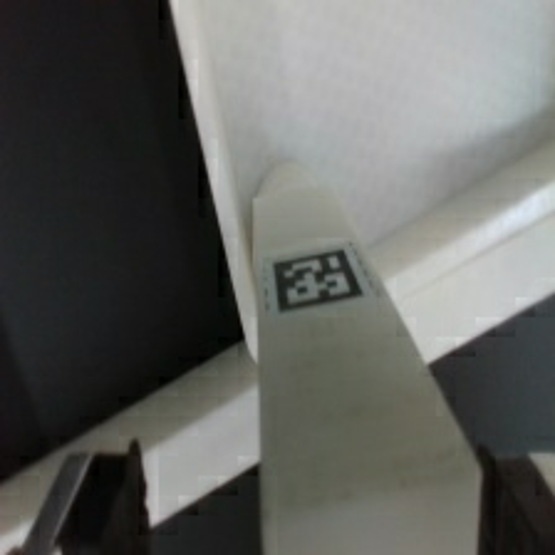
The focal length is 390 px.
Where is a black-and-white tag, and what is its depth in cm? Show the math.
Pixel: (315, 276)
Endpoints: (276, 287), (352, 271)
Size in pixels = sqrt((352 - 276)^2 + (287 - 271)^2) = 78 px
Real size: about 1.9 cm
Depth = focal length * real size / size in pixels = 390 * 1.9 / 78 = 9.5 cm
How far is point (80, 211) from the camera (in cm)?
17.2
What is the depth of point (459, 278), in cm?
16.4
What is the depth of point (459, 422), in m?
0.21
